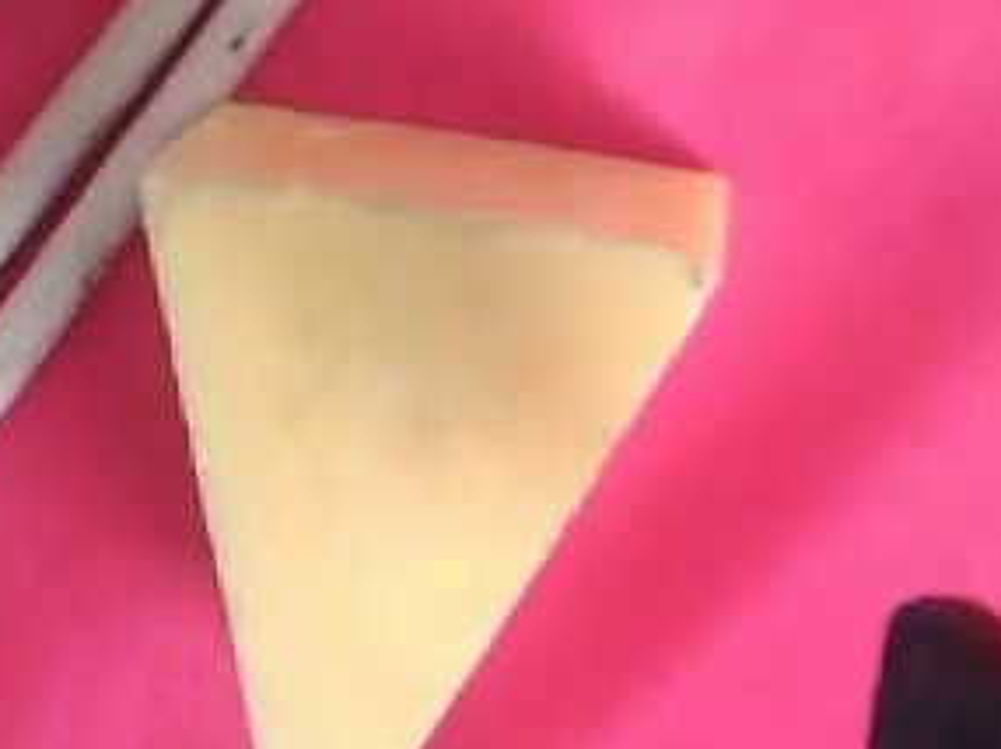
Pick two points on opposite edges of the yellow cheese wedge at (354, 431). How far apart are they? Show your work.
Actual size ≈ 3.9 cm
Edge pixels: (166, 313), (548, 553)
Size in pixels = √((548 − 166)² + (553 − 313)²) = 451 px
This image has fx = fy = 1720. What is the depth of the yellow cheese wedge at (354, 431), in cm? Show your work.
Distance = focal length × actual size ÷ size in pixels = 1720 × 3.9 ÷ 451 = 14.9 cm
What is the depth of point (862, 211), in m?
0.168
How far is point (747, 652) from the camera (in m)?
0.179
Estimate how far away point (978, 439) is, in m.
0.170
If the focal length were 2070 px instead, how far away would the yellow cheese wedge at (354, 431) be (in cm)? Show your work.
Distance = focal length × actual size ÷ size in pixels = 2070 × 3.9 ÷ 451 = 17.9 cm
